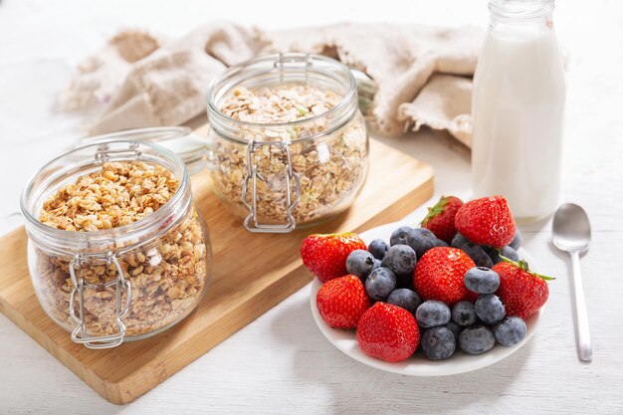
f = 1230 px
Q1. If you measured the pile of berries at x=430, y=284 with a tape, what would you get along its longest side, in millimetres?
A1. Around 125 millimetres

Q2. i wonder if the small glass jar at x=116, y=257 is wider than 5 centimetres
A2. Yes

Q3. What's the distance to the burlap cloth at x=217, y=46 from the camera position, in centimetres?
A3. Around 94.2 centimetres

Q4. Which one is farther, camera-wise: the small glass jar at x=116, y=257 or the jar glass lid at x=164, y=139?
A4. The jar glass lid

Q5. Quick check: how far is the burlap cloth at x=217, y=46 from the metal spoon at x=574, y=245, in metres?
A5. Around 0.338 metres

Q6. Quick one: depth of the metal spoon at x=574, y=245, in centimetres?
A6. Around 74.3 centimetres

